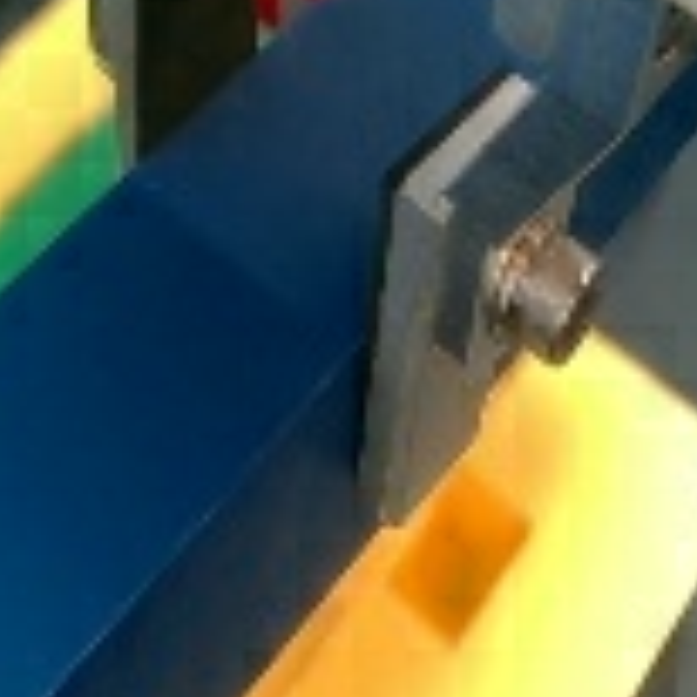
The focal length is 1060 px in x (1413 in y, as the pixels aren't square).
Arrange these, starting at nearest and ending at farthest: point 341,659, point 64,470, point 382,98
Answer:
1. point 64,470
2. point 382,98
3. point 341,659

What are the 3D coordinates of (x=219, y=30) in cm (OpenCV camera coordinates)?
(-2.0, -3.5, 16.3)

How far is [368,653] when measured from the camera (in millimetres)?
243

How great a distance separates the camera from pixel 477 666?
243 millimetres

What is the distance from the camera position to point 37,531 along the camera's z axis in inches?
4.84

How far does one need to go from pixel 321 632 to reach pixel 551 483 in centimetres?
6.4

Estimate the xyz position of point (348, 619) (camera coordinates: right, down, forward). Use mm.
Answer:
(0, 48, 247)

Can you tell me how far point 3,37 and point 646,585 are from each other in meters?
0.29

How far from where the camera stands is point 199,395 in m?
0.14

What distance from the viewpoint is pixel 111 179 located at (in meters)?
0.27

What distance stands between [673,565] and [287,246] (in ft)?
0.48

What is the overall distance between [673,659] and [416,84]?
0.19 meters

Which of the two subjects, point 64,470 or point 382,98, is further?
point 382,98

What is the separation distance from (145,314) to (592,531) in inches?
5.97

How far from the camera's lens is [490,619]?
0.816ft

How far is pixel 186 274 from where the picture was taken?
0.477 feet

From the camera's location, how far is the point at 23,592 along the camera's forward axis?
118 mm

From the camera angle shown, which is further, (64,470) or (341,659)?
(341,659)

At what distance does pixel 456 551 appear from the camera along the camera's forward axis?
0.26 metres

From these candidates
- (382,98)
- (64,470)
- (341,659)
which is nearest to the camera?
(64,470)

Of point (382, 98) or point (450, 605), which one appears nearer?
point (382, 98)

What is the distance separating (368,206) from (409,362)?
2.7 cm

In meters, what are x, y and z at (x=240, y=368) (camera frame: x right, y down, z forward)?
(-0.014, 0.002, 0.138)
